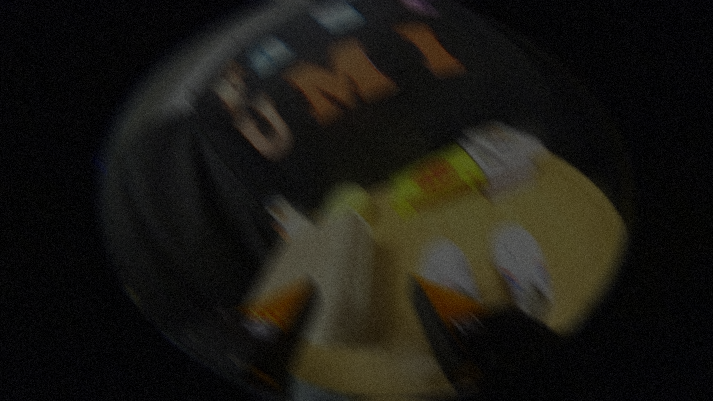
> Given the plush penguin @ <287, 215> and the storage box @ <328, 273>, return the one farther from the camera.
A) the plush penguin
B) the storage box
A) the plush penguin
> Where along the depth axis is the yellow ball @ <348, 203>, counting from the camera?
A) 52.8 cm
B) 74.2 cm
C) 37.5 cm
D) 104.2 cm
A) 52.8 cm
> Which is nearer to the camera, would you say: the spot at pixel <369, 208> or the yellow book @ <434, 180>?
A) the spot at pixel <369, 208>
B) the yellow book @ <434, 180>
B) the yellow book @ <434, 180>
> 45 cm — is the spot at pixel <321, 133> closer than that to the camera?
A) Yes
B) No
B) No
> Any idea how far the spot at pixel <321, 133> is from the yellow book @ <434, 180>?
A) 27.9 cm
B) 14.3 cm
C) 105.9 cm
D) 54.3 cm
D) 54.3 cm
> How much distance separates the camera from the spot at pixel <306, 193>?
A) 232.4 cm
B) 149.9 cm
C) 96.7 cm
C) 96.7 cm
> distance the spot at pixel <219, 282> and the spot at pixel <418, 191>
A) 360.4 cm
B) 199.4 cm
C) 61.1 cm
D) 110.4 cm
D) 110.4 cm
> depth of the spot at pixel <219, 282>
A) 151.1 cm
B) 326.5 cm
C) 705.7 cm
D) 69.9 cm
D) 69.9 cm
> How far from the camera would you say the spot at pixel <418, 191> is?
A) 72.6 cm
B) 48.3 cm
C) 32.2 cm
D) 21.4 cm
B) 48.3 cm
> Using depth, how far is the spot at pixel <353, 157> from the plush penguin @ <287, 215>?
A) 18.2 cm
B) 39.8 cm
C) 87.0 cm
B) 39.8 cm
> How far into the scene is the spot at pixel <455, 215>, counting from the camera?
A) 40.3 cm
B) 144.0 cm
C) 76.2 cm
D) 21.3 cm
A) 40.3 cm
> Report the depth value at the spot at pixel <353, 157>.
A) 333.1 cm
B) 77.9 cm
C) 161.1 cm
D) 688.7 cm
B) 77.9 cm
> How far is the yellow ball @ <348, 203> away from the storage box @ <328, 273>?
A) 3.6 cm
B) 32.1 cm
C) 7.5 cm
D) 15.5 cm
B) 32.1 cm
